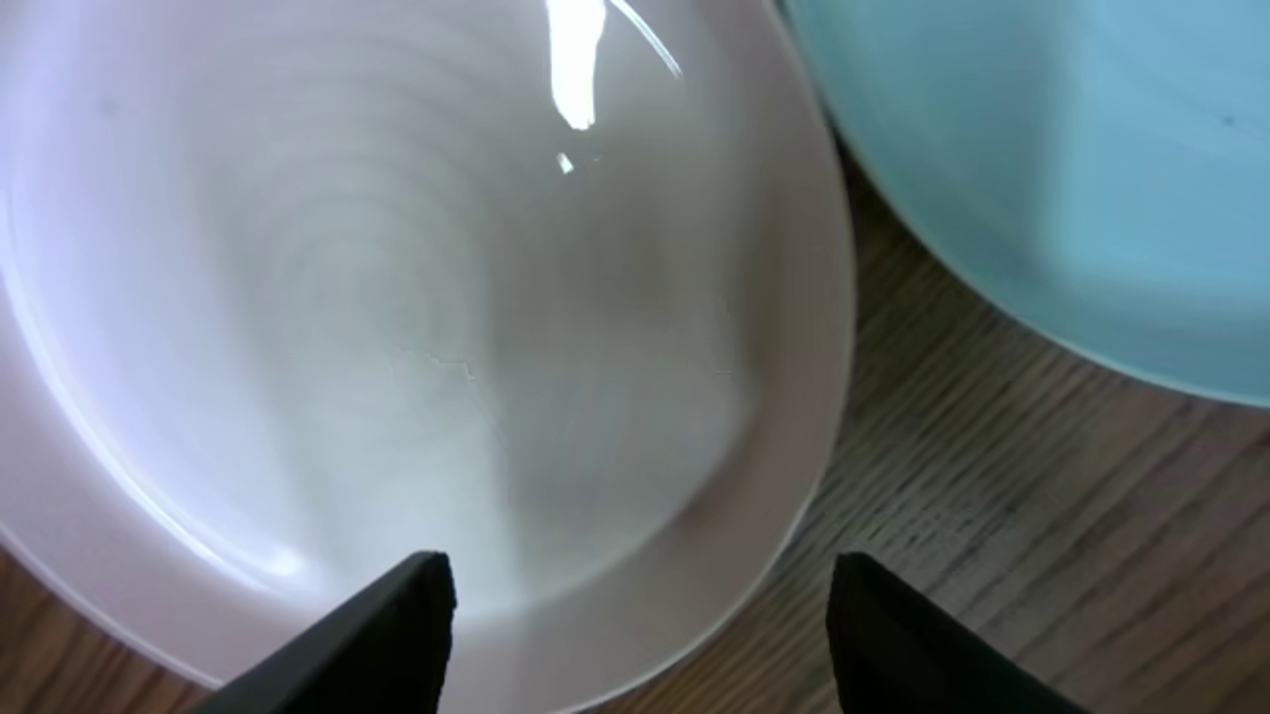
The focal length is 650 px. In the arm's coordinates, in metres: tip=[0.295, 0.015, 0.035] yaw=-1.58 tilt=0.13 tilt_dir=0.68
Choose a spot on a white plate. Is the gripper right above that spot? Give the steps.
White plate: pixel (425, 250)
Where the gripper would land: (647, 452)
Error right in the picture ≈ -0.045 m
Error up in the picture ≈ 0.042 m
Picture right, in the arm's axes = (cos(yaw), sin(yaw)) = (cos(-1.58), sin(-1.58)) = (-0.009, -1.000)
Picture up, in the arm's axes = (-sin(yaw), cos(yaw)) = (1.000, -0.009)
Move = error right · picture right + error up · picture up = -0.045 · (-0.009, -1.000) + 0.042 · (1.000, -0.009) = (0.042, 0.045) m
Target = tip + move = (0.295, 0.015) + (0.042, 0.045) = (0.337, 0.060) m
Distance to move = √(0.042² + 0.045²) = 0.062 m
Lined up (within 0.02 m)? 0.062 ≥ 0.02, so no
